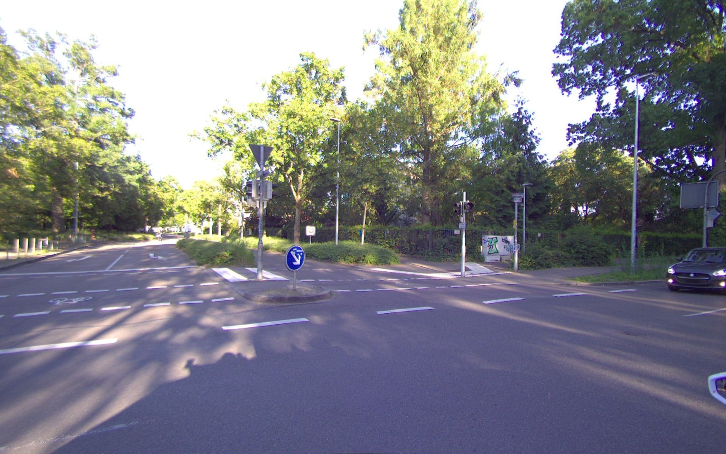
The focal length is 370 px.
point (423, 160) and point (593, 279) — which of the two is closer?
point (593, 279)

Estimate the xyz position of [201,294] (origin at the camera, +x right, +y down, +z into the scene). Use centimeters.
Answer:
(-407, 155, 923)

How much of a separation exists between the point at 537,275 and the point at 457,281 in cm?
468

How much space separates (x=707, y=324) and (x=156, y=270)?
51.2ft

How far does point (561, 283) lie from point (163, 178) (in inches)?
2757

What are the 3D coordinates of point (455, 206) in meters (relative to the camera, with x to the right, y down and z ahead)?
(3.89, -0.96, 16.05)

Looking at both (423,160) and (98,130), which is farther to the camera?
(98,130)

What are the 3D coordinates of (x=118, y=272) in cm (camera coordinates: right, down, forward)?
(-873, 146, 1314)

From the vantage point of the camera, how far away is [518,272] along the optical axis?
52.9 ft

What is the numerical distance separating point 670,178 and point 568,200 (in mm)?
18670

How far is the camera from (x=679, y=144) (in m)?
24.9

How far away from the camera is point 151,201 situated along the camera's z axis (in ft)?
214

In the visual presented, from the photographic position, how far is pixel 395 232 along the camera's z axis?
83.6 feet

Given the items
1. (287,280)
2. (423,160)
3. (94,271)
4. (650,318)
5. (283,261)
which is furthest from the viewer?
(423,160)

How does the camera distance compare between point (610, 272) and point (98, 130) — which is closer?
point (610, 272)

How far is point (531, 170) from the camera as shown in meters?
27.0

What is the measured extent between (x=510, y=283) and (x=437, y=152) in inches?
604

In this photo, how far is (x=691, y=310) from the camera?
27.0ft

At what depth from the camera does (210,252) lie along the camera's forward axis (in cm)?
1567

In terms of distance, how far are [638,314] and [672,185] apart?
22958 millimetres

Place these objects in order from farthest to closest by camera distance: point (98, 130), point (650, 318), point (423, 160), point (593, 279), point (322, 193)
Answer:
point (98, 130) → point (322, 193) → point (423, 160) → point (593, 279) → point (650, 318)

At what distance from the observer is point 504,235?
22.1 meters

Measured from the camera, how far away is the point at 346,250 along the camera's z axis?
67.2 ft
